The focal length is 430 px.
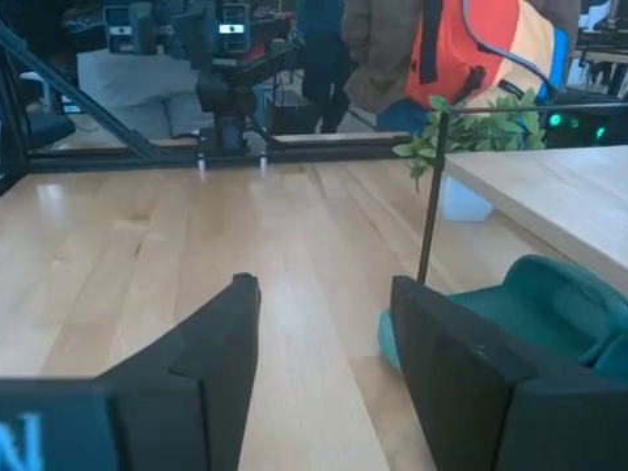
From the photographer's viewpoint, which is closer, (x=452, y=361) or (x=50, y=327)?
(x=452, y=361)

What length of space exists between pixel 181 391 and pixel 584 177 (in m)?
0.315

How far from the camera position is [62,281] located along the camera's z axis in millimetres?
414

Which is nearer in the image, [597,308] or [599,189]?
[599,189]

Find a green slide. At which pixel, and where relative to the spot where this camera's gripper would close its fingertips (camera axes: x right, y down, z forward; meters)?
(559, 314), offset (0.191, 0.044, 0.241)

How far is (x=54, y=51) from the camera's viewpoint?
2.175 ft

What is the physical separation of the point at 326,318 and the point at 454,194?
266 millimetres

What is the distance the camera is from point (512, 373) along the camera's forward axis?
0.065 m

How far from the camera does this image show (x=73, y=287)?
1.332ft

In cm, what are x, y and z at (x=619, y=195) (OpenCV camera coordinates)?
(18.3, -2.4, 26.9)

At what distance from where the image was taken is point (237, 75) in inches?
25.67

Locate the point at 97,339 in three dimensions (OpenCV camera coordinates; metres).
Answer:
(-0.181, 0.087, 0.343)

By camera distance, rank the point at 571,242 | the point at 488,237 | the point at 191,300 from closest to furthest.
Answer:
the point at 571,242, the point at 191,300, the point at 488,237

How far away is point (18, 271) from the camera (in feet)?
1.403

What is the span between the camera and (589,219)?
0.773ft

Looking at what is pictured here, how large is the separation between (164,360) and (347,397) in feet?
0.872

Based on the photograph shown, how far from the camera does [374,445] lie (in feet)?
0.897

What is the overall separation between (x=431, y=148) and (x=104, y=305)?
40.7cm
